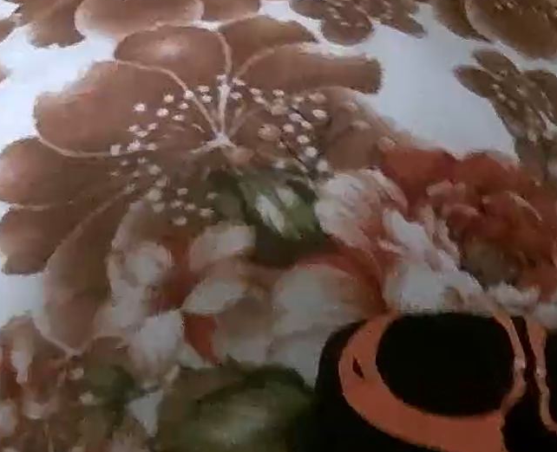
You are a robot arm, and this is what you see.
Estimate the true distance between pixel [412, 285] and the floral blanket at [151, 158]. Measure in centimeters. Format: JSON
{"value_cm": 13.5}
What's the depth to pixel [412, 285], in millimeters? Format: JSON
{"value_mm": 216}
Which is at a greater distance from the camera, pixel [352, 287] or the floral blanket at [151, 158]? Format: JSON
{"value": "floral blanket at [151, 158]"}
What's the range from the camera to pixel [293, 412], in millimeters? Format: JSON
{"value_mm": 185}
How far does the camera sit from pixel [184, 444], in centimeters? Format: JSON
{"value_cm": 17.8}
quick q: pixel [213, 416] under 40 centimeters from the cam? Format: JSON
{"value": true}
